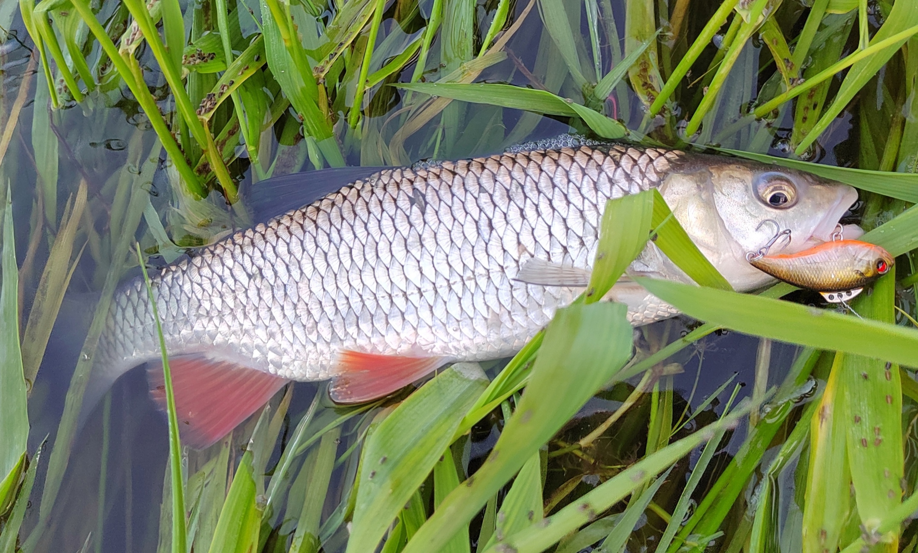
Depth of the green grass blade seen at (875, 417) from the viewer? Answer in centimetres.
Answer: 22.7 centimeters or so.
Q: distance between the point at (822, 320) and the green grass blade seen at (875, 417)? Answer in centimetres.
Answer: Just about 7.7 centimeters.
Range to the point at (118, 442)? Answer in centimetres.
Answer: 30.7 centimeters from the camera.
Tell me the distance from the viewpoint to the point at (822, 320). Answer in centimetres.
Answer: Estimated at 17.7 centimeters.
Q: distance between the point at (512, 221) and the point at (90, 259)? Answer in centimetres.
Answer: Roughly 20.3 centimeters in a straight line.
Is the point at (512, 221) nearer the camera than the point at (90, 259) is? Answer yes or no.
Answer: Yes
